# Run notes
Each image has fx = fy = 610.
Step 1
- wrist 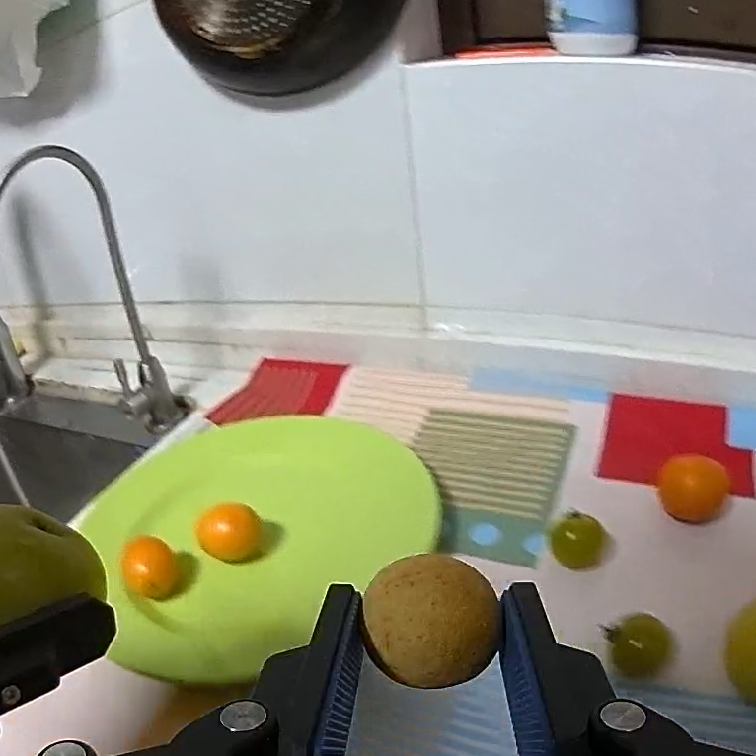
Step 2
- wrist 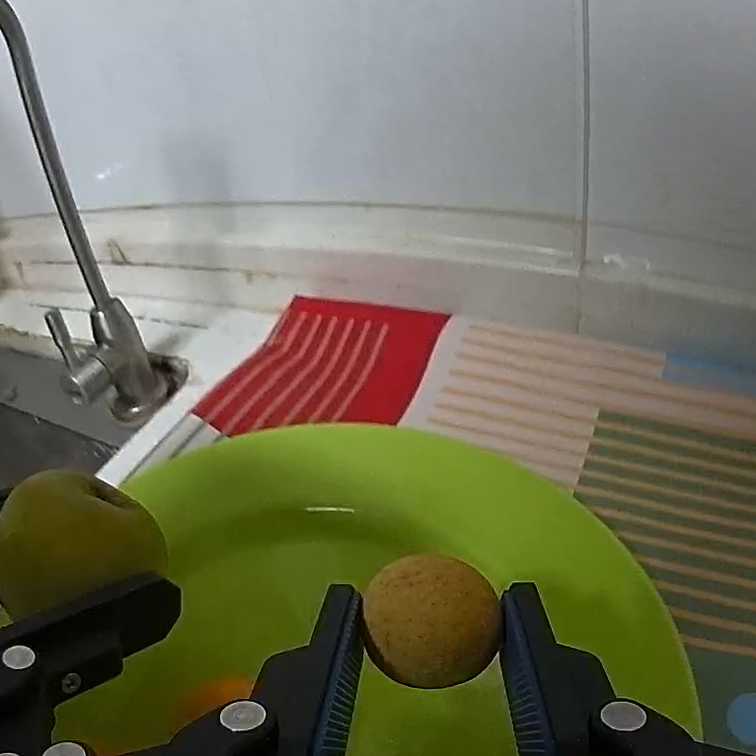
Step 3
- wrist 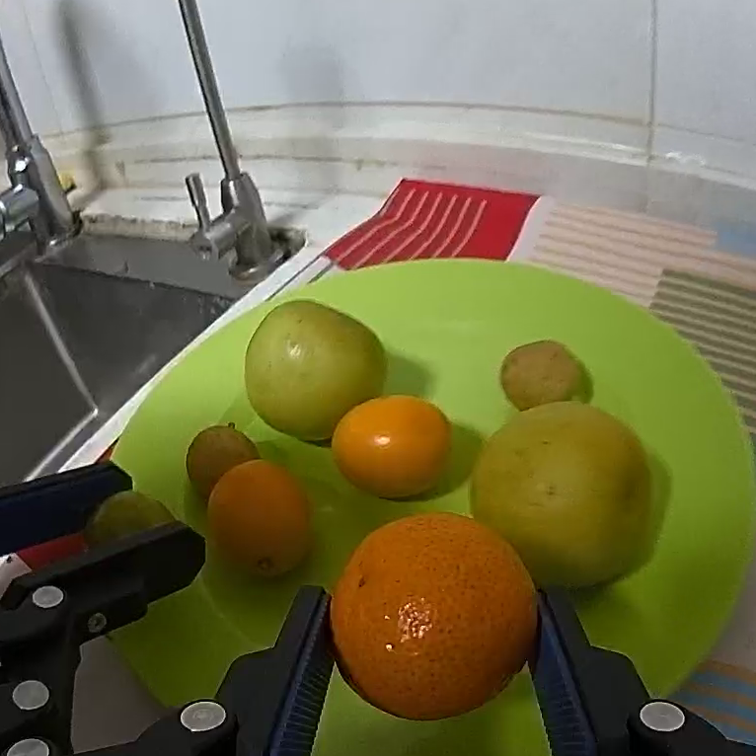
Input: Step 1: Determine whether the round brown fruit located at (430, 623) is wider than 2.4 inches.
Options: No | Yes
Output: No
